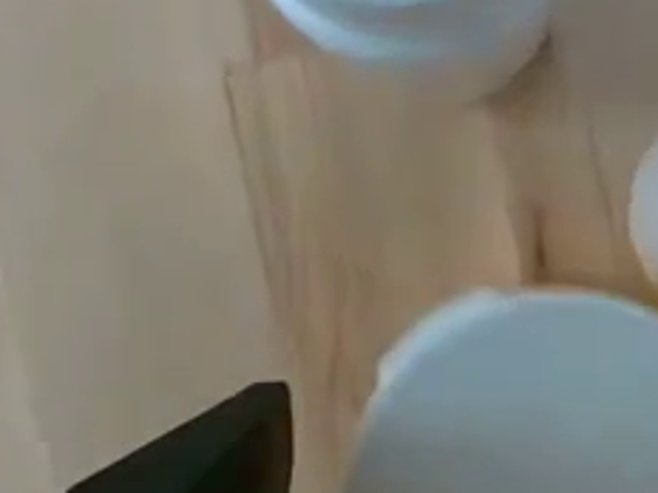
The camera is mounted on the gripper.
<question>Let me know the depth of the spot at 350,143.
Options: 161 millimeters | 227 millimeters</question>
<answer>161 millimeters</answer>
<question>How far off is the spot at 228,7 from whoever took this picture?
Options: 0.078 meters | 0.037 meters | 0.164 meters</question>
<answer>0.164 meters</answer>
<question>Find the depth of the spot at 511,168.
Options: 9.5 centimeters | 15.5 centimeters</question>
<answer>15.5 centimeters</answer>
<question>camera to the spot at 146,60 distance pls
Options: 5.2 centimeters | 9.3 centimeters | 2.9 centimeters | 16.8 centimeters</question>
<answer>16.8 centimeters</answer>
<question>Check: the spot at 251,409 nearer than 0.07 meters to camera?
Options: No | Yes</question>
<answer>No</answer>
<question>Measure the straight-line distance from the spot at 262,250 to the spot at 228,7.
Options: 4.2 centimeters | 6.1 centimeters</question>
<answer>4.2 centimeters</answer>
